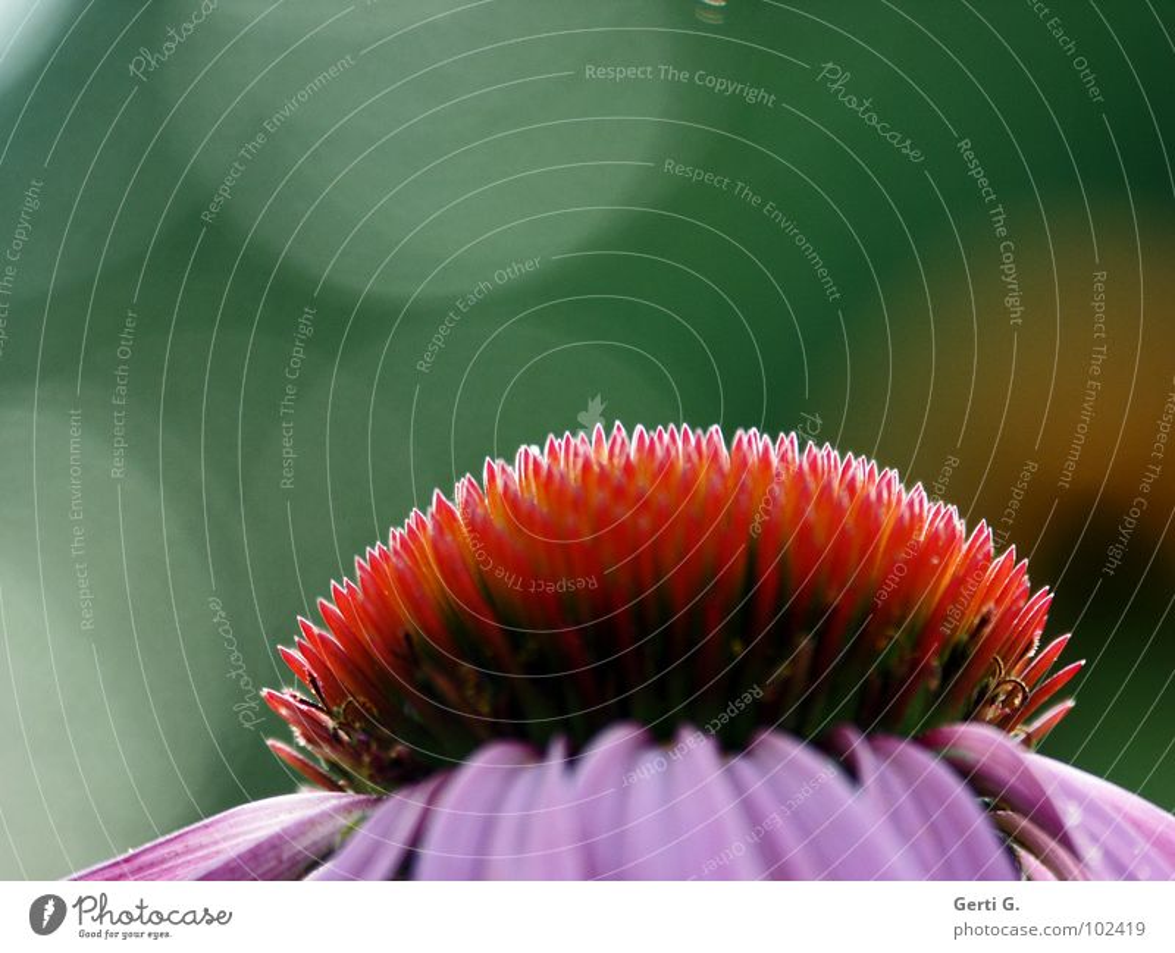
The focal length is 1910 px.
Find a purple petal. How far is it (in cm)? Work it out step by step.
Position in the image: (243, 843)
Edges: (72, 878), (375, 802)
Size in the image = sqrt((375 - 72)**2 + (878 - 802)**2) = 312 px
True size ~ 1.3 cm
Depth = focal length * true size / size in the image = 1910 * 1.3 / 312 = 8.0 cm
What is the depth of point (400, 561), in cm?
8.2
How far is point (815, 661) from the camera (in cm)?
7.8
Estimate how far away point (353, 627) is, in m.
0.083
